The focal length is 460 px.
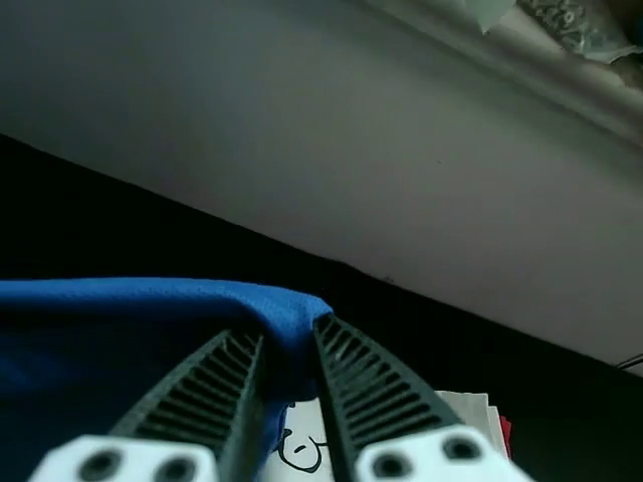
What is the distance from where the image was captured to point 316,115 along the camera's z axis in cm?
37.2

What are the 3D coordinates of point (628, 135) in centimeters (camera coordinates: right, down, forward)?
(23.0, -7.3, 33.7)

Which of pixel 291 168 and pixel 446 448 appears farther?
pixel 291 168

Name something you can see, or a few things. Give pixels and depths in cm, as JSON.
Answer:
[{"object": "pale wall", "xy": [302, 151], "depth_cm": 40.0}]

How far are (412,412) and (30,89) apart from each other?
44.1 centimetres

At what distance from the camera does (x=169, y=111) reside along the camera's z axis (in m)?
0.393

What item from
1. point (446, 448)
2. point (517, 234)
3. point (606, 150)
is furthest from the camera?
point (517, 234)

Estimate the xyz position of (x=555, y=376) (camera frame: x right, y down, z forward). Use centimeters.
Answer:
(25.0, 15.0, 48.0)

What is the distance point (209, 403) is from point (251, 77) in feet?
1.020

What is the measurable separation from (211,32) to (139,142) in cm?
13.9

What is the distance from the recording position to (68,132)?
427 millimetres

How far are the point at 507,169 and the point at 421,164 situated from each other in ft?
0.230

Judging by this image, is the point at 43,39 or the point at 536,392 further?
the point at 536,392

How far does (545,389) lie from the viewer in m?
0.464

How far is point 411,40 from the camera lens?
1.034 ft

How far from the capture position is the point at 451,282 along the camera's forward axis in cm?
49.4

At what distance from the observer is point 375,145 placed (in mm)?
384

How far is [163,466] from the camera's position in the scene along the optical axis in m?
0.071
